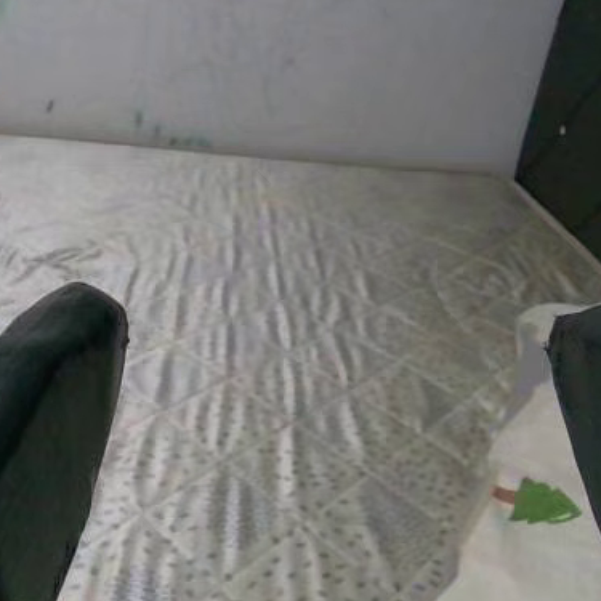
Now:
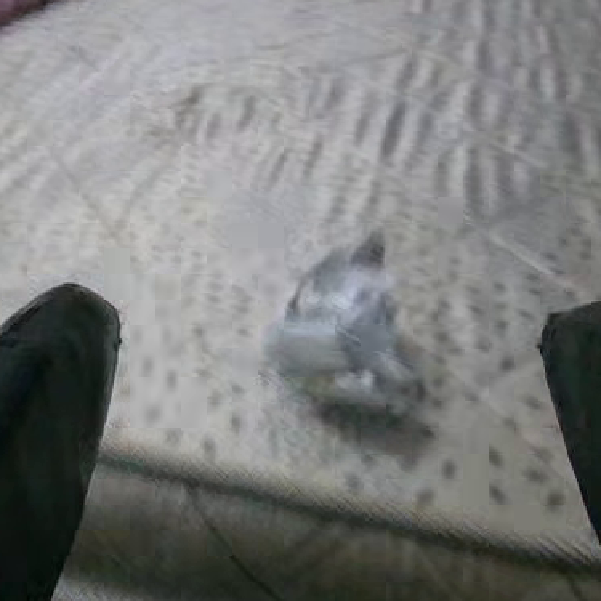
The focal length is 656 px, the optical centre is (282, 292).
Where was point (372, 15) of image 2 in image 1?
hidden
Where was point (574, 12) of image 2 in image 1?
[256, 301]
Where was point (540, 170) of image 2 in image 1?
[188, 561]
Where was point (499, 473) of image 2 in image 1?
out of view
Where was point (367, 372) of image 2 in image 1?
out of view
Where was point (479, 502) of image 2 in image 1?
out of view
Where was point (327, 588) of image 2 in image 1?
out of view
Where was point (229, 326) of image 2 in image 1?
out of view
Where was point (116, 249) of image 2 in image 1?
out of view
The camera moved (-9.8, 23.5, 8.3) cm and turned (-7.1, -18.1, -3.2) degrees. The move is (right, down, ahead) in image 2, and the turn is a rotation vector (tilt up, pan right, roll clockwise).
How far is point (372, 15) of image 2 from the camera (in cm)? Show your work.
In image 1: hidden, so can't triangulate
Depth ≈ 77.0 cm
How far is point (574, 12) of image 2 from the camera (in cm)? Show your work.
In image 1: (256, 301)
Lens distortion: small
Without the rotation = (256, 301) rotated by (7.1, 18.1, 3.2) degrees = (471, 222)
Shift in y = 222 - 12 = 210 px
Pixels from centre = 222 - 292 = -70 px
Depth = (focal length * move down - pixels from centre * move ahead) / shift = (656 * 23.5 - (-70) * 8.3) / 210 = (15416 - (-581)) / 210 = 15997 / 210 = 76.2 cm
